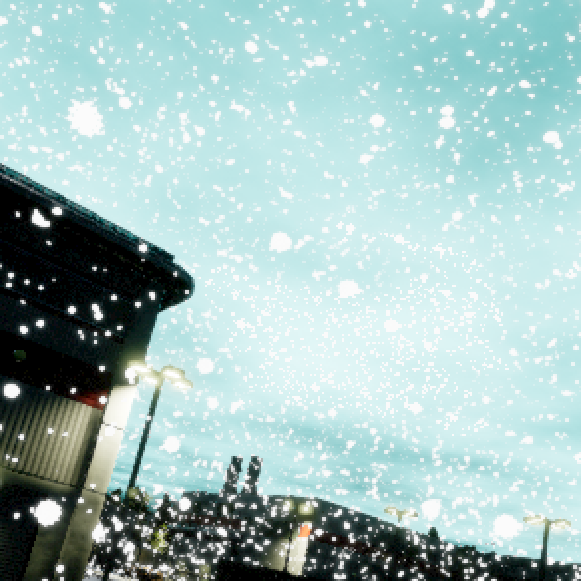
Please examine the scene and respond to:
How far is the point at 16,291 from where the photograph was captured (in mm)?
22282

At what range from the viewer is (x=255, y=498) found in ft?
191

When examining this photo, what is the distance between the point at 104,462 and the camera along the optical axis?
2242 cm

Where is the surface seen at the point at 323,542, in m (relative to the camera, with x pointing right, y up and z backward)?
(2.76, -21.52, -51.63)

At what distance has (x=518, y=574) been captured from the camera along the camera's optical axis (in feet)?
192

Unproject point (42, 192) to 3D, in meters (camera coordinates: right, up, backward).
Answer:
(-9.17, 3.46, -23.87)

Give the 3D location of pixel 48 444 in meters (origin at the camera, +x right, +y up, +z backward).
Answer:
(-8.63, -5.50, -21.55)

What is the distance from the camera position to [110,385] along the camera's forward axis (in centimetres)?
2357

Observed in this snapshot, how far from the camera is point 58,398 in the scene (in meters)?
22.2

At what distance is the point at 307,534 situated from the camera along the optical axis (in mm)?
50808

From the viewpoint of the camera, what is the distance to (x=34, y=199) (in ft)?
72.8

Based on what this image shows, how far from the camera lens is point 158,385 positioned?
77.9ft
